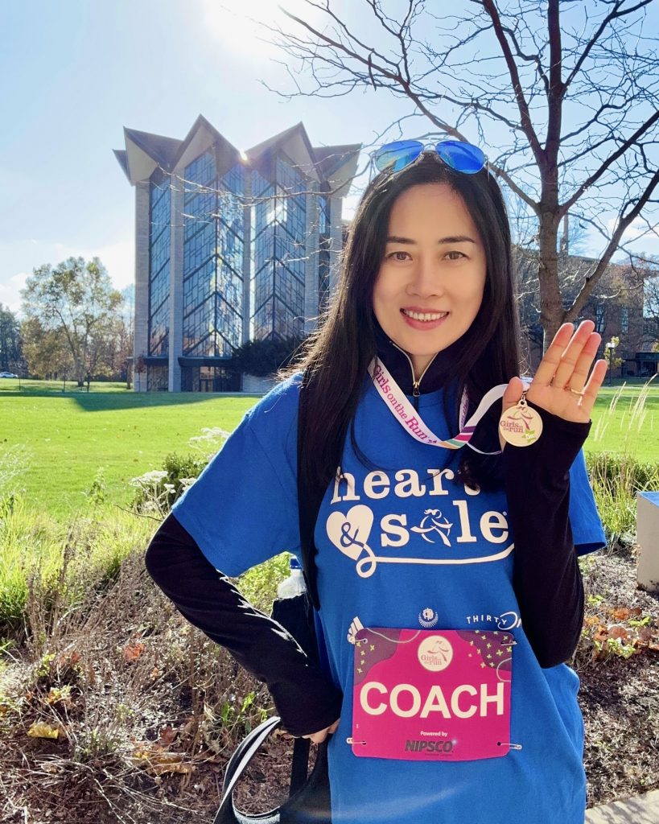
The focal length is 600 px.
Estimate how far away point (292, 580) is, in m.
1.492
